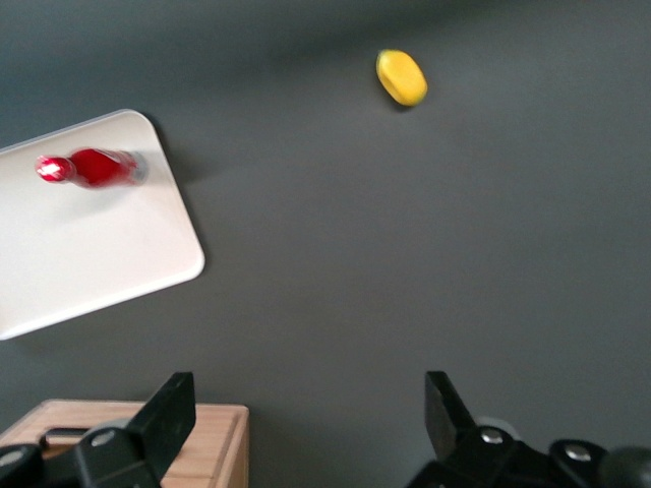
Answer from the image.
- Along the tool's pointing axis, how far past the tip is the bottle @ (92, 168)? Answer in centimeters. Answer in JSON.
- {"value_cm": 30.1}
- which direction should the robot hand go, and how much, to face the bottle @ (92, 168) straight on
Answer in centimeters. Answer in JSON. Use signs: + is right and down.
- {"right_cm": -26.3, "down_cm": -10.2}
